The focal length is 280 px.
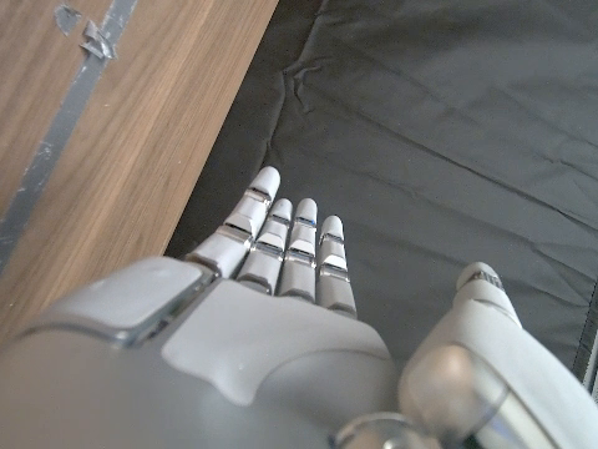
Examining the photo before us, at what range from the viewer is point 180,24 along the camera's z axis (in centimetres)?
30.9

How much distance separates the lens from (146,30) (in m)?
0.270

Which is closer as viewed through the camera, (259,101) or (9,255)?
(9,255)

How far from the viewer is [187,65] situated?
0.346 metres

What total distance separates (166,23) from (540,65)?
710 millimetres

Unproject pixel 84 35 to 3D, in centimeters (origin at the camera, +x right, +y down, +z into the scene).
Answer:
(-14.8, -12.2, 22.0)

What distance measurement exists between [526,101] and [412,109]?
0.261 m

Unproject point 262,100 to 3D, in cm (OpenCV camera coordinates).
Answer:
(-6.2, -20.5, 51.7)

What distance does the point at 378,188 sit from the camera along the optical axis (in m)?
0.518

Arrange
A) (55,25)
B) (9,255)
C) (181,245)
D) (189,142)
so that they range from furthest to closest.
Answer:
1. (181,245)
2. (189,142)
3. (9,255)
4. (55,25)

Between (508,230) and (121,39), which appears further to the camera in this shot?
(508,230)

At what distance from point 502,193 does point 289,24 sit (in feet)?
1.705

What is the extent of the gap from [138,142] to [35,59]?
12.2 centimetres

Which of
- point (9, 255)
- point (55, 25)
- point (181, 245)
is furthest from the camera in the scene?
point (181, 245)

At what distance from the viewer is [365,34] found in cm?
53.4

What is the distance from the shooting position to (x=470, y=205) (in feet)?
1.719

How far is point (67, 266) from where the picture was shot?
0.292 meters

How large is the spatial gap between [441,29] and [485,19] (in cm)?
10.4

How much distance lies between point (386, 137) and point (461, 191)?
183 millimetres

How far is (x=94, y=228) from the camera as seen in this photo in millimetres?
305

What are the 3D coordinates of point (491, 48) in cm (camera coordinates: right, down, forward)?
(40.5, -34.2, 54.4)

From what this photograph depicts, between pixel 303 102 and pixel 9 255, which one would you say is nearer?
pixel 9 255

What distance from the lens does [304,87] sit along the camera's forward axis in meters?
0.522
